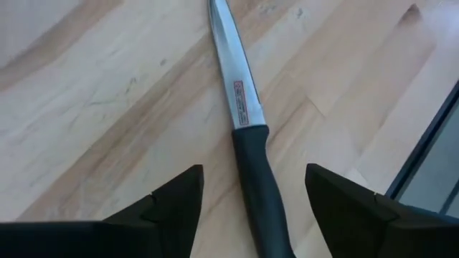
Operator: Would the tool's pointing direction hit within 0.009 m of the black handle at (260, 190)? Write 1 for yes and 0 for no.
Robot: 0
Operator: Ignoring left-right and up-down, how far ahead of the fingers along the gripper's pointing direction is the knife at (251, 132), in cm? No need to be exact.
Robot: 3 cm along the approach axis.
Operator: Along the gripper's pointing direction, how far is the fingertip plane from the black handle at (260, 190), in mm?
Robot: 17 mm more.
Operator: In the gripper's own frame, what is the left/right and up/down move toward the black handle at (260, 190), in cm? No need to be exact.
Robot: Go 1 cm right and 2 cm down.
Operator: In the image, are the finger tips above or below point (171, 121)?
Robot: In the image, the finger tips are below point (171, 121).
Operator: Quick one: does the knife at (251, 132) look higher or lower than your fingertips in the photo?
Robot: The knife at (251, 132) is higher in the photo.
